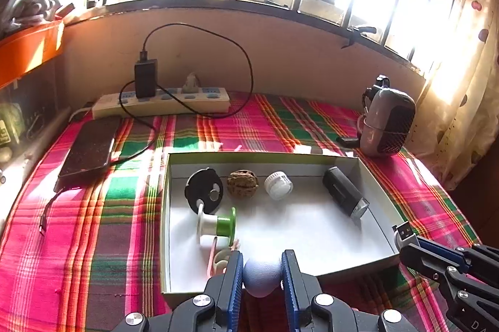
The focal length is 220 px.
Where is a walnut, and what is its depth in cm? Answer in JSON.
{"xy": [243, 183], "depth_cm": 22.1}
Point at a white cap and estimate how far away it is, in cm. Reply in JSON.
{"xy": [279, 185], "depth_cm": 23.0}
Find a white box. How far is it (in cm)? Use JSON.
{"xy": [377, 193], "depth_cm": 25.3}
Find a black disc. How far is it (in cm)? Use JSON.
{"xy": [203, 189], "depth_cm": 20.5}
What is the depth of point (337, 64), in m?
0.472
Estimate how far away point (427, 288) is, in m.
0.196
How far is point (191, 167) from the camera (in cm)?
23.3
